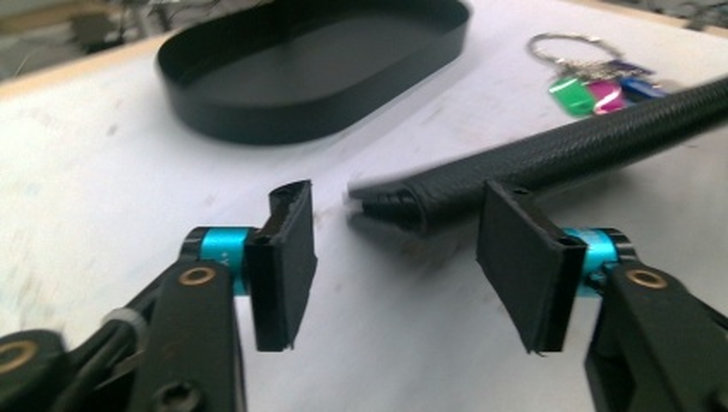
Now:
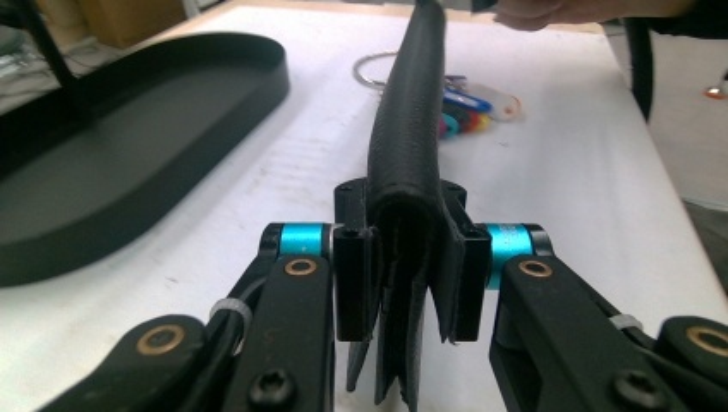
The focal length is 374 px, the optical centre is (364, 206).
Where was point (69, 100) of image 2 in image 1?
[276, 16]
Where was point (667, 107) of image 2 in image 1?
out of view
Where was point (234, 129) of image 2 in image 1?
[417, 68]
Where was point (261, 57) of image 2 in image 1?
[443, 17]
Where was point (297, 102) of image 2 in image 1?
[470, 61]
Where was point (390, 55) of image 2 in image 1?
[567, 39]
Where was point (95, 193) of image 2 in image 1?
[290, 94]
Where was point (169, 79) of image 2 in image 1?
[351, 18]
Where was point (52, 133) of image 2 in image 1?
[258, 40]
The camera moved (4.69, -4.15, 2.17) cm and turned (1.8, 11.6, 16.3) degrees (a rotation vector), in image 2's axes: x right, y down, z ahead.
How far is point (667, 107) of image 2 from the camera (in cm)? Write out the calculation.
Same point in image 1: out of view, so can't triangulate
Depth by eye ≈ 154.6 cm
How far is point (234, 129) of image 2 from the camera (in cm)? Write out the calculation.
Same point in image 1: (417, 68)
Lens distortion: small
With the camera's turn undone = (417, 68) rotated by (-1.8, -11.6, -16.3) degrees = (303, 82)
Disparity in x = 303 - 234 = 69 px
Pixels from centre = 303 - 364 = -61 px
Depth = (focal length · move right - pixels from centre · move ahead) / disparity = (374 · 4.69 - (-61) · 2.17) / 69 = (1754.06 - (-132.37)) / 69 = 1886.43 / 69 = 27.3 cm
